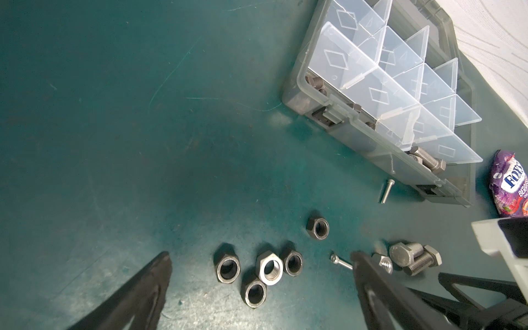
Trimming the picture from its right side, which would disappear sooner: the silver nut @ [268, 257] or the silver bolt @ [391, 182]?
The silver bolt

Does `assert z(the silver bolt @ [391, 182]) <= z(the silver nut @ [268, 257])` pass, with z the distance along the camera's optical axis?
No

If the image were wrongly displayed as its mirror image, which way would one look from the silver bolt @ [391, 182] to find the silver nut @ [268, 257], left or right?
Right

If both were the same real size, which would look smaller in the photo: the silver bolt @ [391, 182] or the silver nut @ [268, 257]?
The silver bolt

